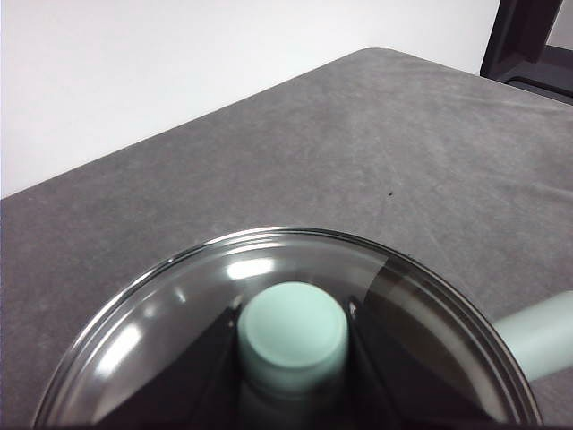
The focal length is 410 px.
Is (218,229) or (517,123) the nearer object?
(218,229)

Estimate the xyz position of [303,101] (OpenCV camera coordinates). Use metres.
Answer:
(0.016, -0.170, 0.606)

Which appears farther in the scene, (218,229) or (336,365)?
(218,229)

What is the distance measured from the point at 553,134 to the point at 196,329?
0.552 meters

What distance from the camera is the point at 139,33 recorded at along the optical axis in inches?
17.97

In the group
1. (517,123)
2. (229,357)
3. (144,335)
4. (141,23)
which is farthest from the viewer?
(517,123)

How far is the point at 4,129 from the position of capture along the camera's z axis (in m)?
0.404

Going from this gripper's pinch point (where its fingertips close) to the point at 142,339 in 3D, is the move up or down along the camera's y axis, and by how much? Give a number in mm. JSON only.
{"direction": "down", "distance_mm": 22}

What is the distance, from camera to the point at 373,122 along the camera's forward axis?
56.1 centimetres

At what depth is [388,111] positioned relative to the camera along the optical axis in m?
0.584

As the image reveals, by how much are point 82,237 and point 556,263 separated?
1.442 ft

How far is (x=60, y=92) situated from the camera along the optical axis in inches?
16.76

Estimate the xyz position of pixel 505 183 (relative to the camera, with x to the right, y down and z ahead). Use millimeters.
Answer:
(238, -36, 460)

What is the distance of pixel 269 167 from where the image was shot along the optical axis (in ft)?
1.571

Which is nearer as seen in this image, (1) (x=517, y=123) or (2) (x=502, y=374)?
(2) (x=502, y=374)

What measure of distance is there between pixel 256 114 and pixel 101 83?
0.202 meters

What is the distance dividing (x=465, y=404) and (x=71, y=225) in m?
0.414

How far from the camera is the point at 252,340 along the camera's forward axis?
10.3 centimetres

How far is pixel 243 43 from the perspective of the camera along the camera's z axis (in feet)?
1.850

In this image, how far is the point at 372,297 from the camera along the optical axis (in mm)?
188

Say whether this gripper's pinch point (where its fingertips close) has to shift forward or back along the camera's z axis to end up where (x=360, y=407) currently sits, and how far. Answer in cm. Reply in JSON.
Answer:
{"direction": "back", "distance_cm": 2.3}

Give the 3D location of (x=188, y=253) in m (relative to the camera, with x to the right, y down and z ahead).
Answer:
(-0.048, 0.017, 0.186)

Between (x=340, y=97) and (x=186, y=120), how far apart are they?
231mm

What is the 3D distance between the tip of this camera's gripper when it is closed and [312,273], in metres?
0.072

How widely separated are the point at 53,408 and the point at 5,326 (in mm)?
231

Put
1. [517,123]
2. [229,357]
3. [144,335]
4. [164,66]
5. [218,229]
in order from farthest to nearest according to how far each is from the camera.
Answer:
[517,123] → [164,66] → [218,229] → [144,335] → [229,357]

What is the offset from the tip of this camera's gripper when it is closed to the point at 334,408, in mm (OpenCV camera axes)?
(9, 19, -20)
